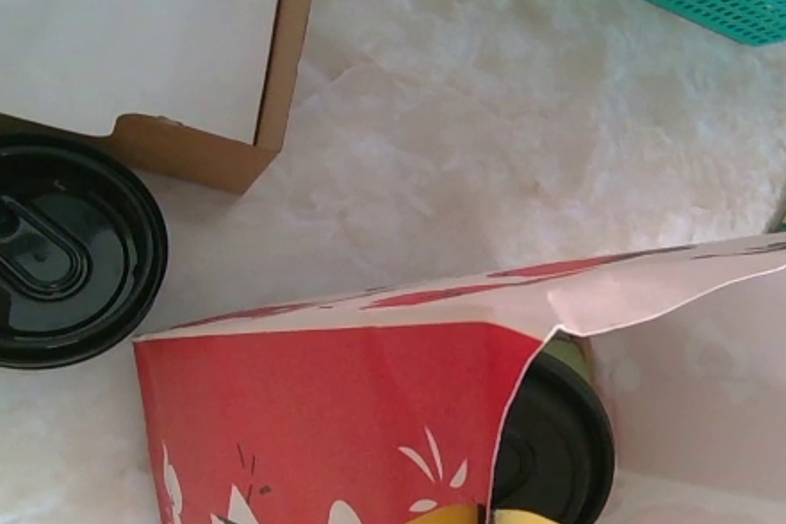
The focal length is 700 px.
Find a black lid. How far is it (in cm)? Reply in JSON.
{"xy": [43, 232], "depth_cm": 27.3}
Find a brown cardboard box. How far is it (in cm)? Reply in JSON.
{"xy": [155, 143], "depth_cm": 28.7}
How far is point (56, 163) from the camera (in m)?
0.270
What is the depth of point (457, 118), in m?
0.426
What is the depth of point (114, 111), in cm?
30.6
